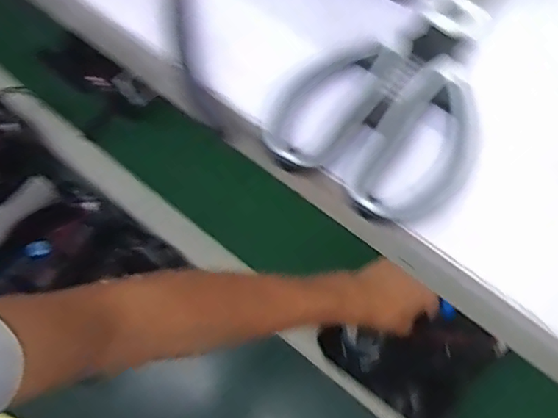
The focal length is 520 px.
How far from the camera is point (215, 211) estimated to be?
908 mm

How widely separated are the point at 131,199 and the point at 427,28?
64.6cm

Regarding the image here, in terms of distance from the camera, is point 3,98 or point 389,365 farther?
point 3,98

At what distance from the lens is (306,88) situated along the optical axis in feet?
0.781

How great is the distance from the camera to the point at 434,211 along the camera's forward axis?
0.681 ft

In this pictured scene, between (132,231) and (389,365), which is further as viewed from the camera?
(132,231)

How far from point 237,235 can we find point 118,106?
0.269 metres

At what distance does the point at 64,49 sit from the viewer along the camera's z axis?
2.843 feet

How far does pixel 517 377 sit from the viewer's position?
56.2 cm

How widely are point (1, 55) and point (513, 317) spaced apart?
1132mm

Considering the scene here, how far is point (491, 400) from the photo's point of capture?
577mm

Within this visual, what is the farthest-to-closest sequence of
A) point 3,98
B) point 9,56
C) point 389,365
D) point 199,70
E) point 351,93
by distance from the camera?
point 9,56
point 3,98
point 389,365
point 199,70
point 351,93

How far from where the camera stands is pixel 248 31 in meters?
0.268

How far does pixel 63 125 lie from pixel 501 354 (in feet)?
2.241

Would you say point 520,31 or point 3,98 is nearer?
point 520,31

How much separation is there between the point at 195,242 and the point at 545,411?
51.5 centimetres

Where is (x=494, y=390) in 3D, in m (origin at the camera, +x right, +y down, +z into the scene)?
(0.246, 0.209, 0.573)

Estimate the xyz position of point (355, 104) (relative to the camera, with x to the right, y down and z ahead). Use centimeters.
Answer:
(3.4, -4.7, 22.8)

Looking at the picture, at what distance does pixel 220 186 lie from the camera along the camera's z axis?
89.6 centimetres

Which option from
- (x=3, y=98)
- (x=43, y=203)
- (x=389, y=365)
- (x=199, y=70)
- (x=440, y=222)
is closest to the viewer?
(x=440, y=222)

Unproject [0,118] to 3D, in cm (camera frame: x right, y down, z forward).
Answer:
(-38.3, -13.5, 85.7)

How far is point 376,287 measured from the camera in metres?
0.520

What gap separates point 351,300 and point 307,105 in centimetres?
32.0
